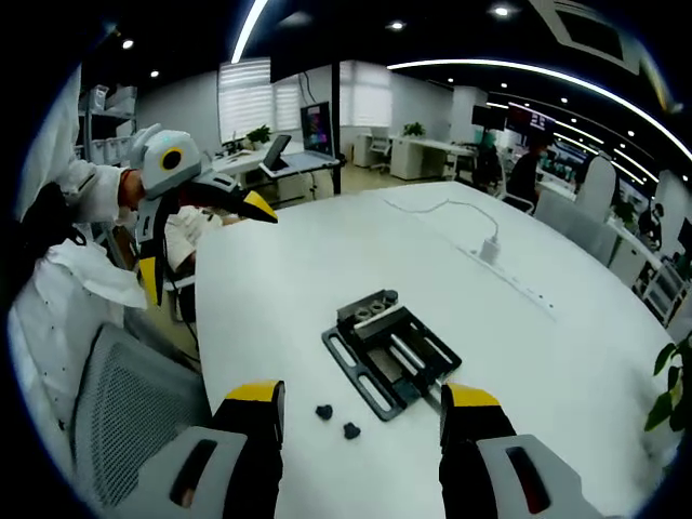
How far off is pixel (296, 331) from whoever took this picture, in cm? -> roughly 32.2 cm
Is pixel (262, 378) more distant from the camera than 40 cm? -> no
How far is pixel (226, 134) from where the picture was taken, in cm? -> roughly 307.4 cm
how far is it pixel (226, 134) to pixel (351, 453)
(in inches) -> roughly 181.4 in
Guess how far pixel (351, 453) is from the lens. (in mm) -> roughly 190 mm
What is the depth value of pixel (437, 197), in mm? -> roughly 821 mm
